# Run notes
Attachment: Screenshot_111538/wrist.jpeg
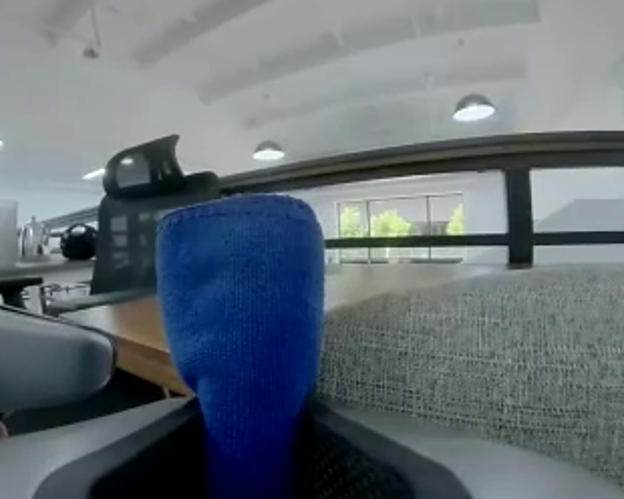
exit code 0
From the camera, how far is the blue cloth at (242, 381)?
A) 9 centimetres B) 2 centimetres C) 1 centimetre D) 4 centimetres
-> A
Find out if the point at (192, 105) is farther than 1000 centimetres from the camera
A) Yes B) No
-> B
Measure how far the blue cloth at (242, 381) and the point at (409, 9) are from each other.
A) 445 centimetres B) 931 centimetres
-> A
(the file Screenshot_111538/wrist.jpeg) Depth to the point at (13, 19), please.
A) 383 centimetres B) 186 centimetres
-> B
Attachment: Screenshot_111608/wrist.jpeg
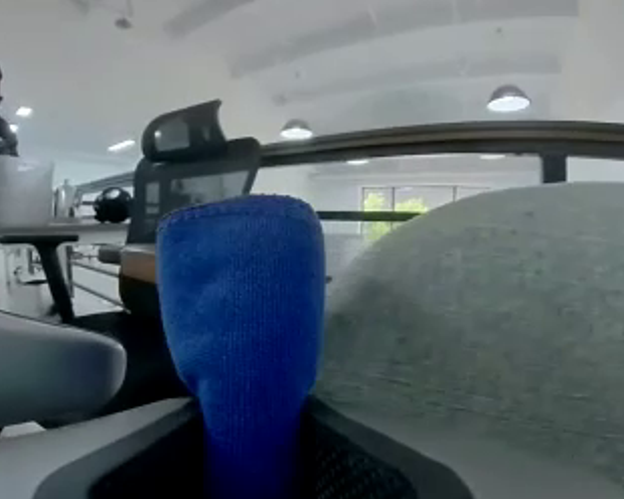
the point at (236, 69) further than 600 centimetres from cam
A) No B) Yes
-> A
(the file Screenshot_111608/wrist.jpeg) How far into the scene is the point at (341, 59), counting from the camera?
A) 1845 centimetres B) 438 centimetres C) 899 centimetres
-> B
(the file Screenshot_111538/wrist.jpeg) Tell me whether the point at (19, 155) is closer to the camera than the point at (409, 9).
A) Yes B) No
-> B
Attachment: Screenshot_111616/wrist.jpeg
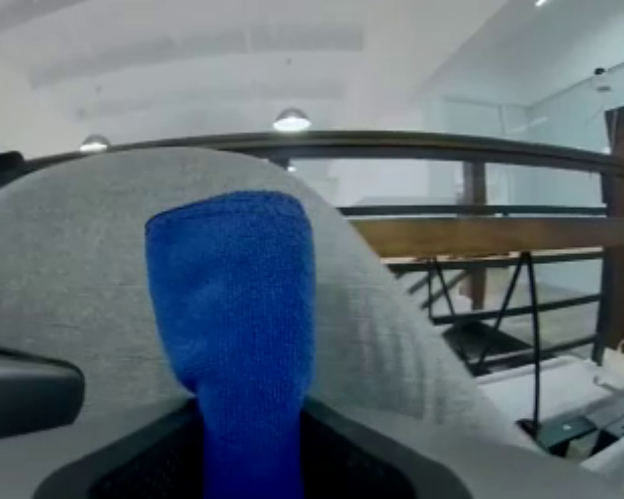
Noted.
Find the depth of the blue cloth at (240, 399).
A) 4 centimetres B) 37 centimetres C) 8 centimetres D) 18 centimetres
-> C
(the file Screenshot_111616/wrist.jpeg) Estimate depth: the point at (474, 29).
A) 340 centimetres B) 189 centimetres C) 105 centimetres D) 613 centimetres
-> B
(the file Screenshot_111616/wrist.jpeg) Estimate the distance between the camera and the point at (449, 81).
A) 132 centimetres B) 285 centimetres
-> B
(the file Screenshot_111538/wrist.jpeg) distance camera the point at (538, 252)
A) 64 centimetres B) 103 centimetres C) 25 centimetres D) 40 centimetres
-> A
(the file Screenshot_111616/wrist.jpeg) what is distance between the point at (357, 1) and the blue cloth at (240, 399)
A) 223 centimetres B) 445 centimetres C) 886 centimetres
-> B
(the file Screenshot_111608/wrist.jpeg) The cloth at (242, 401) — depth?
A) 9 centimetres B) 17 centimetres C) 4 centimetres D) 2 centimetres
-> A
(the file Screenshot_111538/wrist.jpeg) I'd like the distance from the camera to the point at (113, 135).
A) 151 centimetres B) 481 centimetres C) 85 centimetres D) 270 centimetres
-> B
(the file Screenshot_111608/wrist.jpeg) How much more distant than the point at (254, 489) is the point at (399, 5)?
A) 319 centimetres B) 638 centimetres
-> A
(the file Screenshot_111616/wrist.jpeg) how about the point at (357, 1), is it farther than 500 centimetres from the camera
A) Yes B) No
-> B
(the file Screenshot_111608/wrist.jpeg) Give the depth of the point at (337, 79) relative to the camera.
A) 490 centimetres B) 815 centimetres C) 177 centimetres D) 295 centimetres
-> A
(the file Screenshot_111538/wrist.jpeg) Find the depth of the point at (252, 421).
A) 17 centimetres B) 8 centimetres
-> B
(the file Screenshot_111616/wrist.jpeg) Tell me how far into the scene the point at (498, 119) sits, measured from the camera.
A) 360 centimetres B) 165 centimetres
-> A
